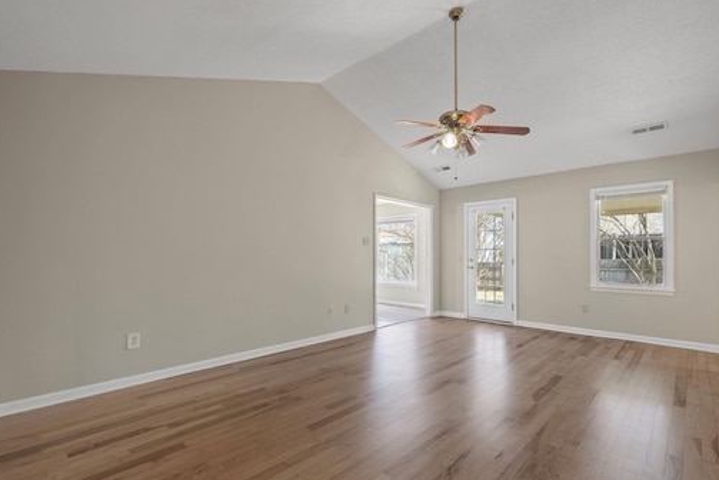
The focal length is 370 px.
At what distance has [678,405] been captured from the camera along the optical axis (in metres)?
2.69

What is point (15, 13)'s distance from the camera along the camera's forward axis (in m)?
2.20

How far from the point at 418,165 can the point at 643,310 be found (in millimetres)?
3794

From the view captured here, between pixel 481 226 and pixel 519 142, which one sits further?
pixel 481 226

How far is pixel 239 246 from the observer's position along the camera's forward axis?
3.94m

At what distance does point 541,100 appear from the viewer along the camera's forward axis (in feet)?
13.2

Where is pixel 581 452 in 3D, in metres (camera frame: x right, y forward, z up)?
(1.29, 2.05, -1.23)

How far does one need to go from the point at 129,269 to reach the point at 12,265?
0.74 metres

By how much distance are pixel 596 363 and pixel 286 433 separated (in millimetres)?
3278

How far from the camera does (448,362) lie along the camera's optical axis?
385 centimetres

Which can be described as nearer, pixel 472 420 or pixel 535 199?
pixel 472 420

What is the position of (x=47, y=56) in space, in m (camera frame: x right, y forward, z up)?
(-2.18, 2.68, 1.28)

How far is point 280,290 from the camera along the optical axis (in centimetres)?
427

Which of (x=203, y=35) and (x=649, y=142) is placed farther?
(x=649, y=142)

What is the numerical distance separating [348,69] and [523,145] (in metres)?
2.55

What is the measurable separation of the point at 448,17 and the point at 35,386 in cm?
438

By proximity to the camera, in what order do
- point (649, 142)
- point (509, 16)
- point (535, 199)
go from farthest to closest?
point (535, 199)
point (649, 142)
point (509, 16)

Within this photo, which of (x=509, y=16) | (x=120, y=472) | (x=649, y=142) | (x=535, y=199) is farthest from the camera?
(x=535, y=199)

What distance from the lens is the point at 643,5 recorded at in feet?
8.97

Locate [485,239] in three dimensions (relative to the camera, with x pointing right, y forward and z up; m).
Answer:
(2.21, 6.38, 0.00)

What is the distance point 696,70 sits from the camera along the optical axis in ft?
10.7

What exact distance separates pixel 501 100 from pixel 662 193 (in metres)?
2.59

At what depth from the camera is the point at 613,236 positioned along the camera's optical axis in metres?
5.02
